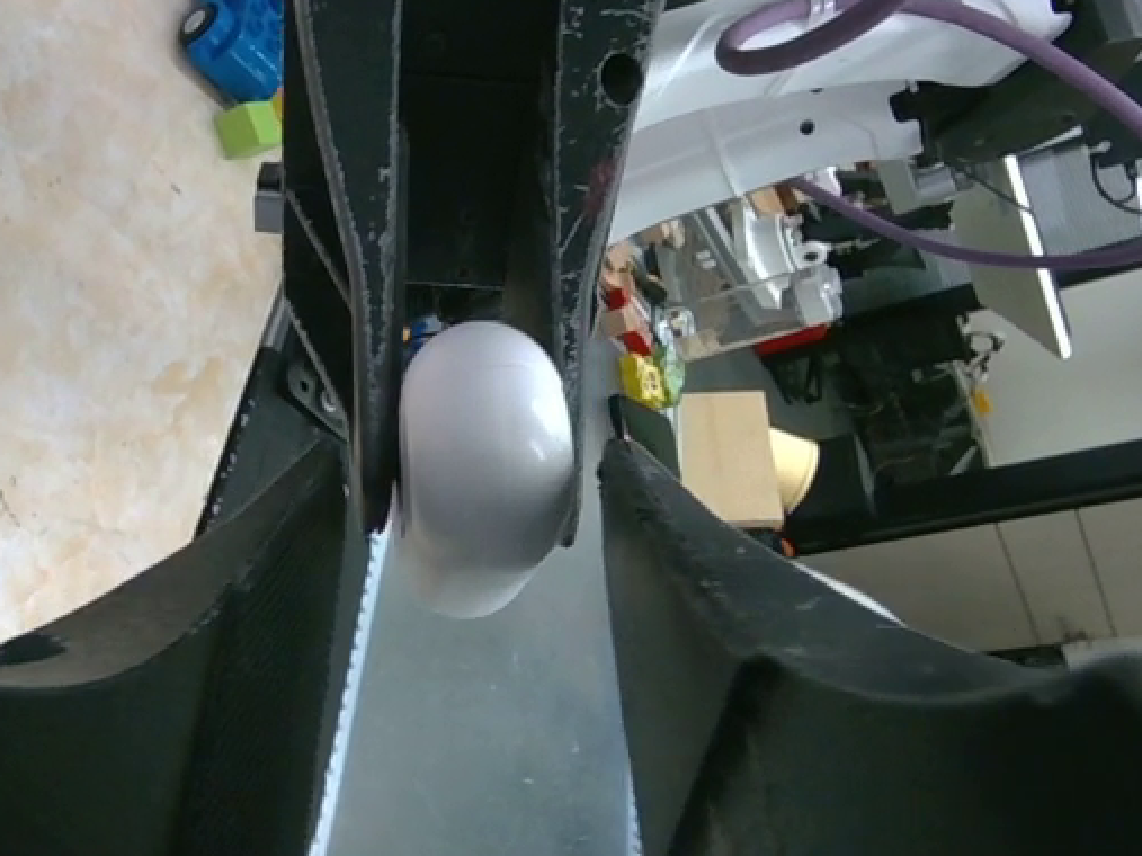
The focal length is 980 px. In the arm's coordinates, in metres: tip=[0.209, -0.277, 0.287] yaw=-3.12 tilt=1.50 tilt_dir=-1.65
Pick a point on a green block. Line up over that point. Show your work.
Green block: at (248, 125)
Where the gripper would land: (473, 466)
Offset right in the picture ~ 0.138 m (measured parallel to the ground, though from here the point appears left of the landing spot)
Offset up in the picture ~ 0.337 m
Picture right, in the arm's axes = (cos(yaw), sin(yaw)) = (cos(-3.12), sin(-3.12)) = (-1.000, -0.022)
Picture up, in the arm's axes = (-sin(yaw), cos(yaw)) = (0.022, -1.000)
Move = offset right * picture right + offset up * picture up = 0.138 * (-1.000, -0.022) + 0.337 * (0.022, -1.000) = (-0.131, -0.340) m
New position = tip + move = (0.209, -0.277) + (-0.131, -0.340) = (0.078, -0.617) m
Distance to move = sqrt((-0.131)**2 + (-0.340)**2) = 0.364 m
Already lined up (within 0.02 m)? 0.364 >= 0.02, so no
